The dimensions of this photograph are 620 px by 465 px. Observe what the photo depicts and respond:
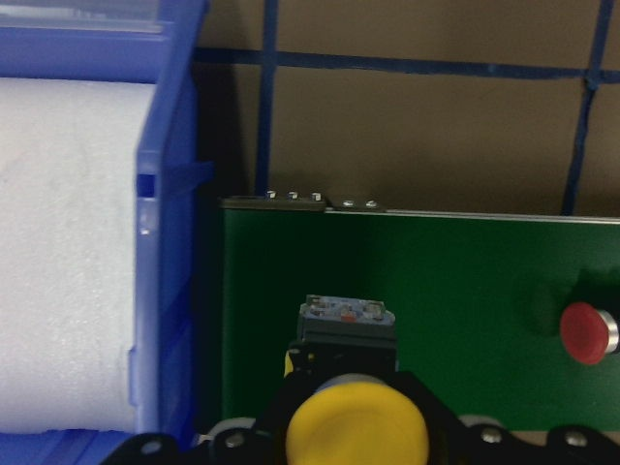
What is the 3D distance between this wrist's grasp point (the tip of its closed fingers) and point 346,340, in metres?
0.019

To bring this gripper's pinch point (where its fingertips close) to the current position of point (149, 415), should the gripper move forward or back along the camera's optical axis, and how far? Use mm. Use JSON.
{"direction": "forward", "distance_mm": 66}

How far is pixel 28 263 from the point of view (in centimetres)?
31.6

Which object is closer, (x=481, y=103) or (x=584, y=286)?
(x=584, y=286)

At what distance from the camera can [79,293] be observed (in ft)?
1.053

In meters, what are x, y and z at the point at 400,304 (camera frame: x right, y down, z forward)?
(0.057, 0.046, 0.292)

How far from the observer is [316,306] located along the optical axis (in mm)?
181

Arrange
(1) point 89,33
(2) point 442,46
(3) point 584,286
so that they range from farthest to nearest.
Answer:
(2) point 442,46 → (3) point 584,286 → (1) point 89,33

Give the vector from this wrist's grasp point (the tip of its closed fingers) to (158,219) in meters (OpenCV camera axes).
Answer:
(-0.084, -0.064, 0.047)

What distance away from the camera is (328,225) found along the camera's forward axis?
0.921 feet

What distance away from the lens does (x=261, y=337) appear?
29.2 cm

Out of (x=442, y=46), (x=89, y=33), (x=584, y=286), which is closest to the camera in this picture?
(x=89, y=33)

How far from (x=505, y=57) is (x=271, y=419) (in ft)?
1.047

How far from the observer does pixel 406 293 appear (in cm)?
29.1

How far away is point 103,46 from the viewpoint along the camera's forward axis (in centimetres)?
26.7

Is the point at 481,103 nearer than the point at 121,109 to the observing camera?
No

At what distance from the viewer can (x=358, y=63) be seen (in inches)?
13.03

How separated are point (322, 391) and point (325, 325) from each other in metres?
0.047

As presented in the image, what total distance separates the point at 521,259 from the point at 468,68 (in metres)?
0.148

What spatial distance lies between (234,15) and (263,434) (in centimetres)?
29.6

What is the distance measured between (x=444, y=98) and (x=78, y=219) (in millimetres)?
278

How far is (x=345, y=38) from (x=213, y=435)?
0.959 feet

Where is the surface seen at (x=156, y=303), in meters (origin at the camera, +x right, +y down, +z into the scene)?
(-0.075, 0.033, 0.215)

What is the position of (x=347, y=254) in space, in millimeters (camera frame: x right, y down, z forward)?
(22, 13, 285)

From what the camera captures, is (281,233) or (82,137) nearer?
(281,233)

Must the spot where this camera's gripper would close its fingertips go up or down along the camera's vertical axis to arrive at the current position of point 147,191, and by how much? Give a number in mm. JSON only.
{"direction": "up", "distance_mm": 77}

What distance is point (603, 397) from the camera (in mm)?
311
